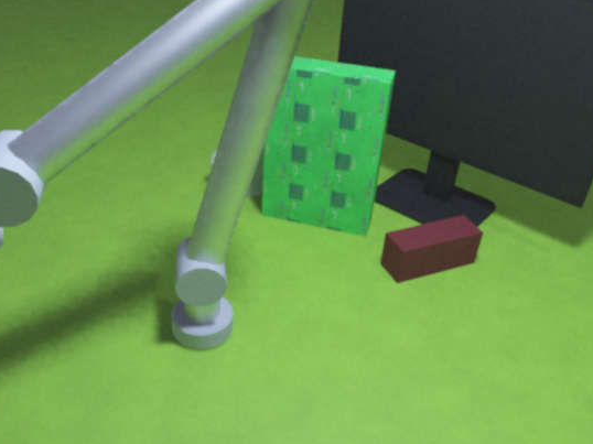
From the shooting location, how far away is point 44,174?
1.825 ft

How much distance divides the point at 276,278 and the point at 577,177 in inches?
20.91

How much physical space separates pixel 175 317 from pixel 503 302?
1.726 feet

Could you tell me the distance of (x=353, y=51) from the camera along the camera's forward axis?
3.822 ft

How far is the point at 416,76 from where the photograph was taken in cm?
109.7

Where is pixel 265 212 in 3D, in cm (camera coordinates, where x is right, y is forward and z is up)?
(-6.1, 111.7, 1.9)

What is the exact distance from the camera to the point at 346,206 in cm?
106.1

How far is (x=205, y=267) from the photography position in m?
0.76

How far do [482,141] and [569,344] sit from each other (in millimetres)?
382

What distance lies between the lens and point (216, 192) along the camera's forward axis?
2.340 feet

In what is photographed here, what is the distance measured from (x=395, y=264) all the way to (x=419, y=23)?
1.446ft

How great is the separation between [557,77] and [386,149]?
1.634ft

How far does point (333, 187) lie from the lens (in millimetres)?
1047

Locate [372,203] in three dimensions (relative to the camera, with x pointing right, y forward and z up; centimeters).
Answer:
(13.6, 104.8, 3.4)

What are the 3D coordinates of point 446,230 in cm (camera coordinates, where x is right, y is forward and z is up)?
(25.7, 99.9, -1.5)

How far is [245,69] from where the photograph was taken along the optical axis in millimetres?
641

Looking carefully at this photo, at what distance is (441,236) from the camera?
3.231ft

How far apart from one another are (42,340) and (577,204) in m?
0.88
